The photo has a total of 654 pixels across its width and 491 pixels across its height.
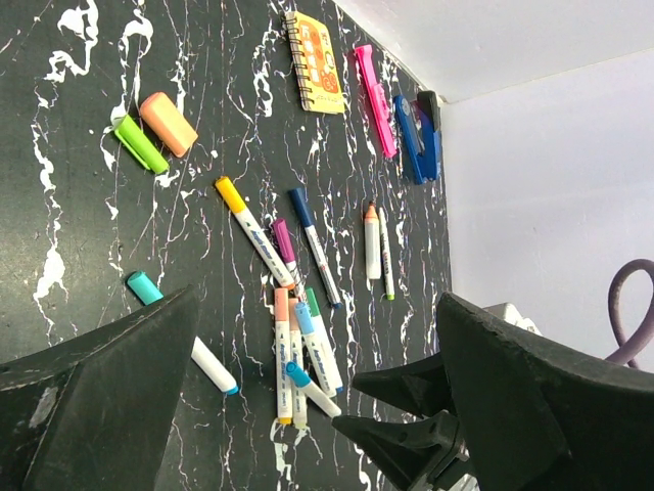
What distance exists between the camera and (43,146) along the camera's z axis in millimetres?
226

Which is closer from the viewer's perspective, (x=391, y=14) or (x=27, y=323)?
(x=27, y=323)

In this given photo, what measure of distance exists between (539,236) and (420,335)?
0.320 metres

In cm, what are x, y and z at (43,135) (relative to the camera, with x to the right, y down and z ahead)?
(-15.8, -6.5, 22.7)

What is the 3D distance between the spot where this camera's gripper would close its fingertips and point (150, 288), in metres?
0.157

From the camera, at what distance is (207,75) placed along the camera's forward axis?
33.2 cm

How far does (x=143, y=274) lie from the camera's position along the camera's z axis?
260 millimetres

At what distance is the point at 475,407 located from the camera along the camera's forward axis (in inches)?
4.30

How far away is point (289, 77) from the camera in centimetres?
42.4

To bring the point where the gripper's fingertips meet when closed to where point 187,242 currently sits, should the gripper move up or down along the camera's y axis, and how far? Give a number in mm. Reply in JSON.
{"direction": "up", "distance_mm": 23}

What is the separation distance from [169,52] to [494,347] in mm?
311

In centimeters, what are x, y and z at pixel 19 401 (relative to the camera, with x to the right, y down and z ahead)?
(-4.7, 2.4, 6.2)

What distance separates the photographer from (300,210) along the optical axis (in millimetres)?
408

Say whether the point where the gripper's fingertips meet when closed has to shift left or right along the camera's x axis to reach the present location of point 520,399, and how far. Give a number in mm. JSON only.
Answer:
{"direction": "right", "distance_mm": 45}

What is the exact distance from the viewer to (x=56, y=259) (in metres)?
0.227

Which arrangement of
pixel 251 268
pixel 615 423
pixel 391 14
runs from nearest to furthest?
1. pixel 615 423
2. pixel 251 268
3. pixel 391 14

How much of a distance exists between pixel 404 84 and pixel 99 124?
0.565 metres

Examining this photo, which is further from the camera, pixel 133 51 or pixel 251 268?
pixel 251 268

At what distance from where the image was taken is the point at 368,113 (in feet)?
1.866

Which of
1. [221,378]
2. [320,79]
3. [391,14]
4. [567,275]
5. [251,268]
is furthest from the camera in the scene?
[567,275]

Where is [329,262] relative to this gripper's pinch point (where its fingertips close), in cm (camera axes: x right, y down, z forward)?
(1.3, -0.3, 30.5)

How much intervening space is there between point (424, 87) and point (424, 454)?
694 mm

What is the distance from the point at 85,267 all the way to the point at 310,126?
0.287 m

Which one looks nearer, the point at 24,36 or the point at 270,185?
the point at 24,36

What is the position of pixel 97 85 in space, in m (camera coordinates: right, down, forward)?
(-0.143, -0.105, 0.255)

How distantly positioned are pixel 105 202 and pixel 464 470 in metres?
0.300

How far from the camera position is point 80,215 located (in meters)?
0.240
